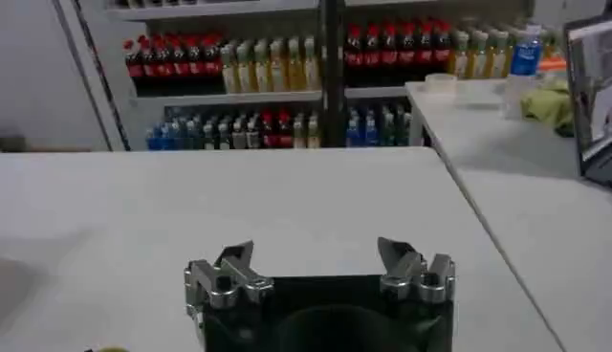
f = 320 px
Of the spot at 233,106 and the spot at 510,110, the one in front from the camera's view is the spot at 510,110.
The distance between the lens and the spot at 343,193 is 0.53 m.
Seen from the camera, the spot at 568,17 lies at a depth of 1.28 m.
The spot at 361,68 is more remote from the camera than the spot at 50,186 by 0.72 m.
